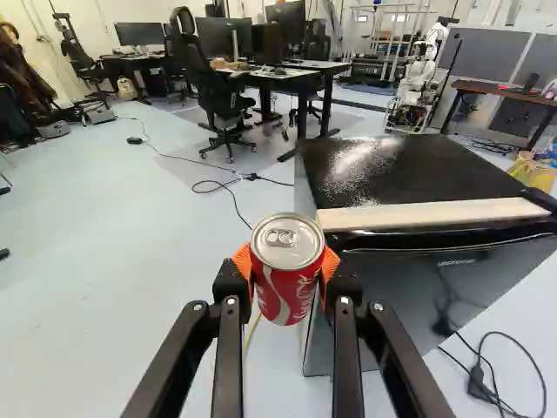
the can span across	0.05 m
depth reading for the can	0.15 m
